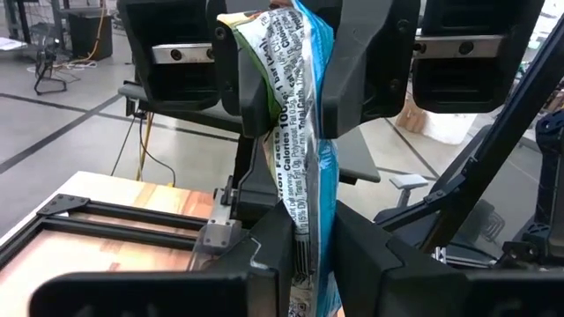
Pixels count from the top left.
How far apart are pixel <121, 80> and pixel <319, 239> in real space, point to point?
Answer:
3.93 metres
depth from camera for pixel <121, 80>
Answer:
3.36 metres
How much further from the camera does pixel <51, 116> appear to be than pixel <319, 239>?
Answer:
2.26 metres
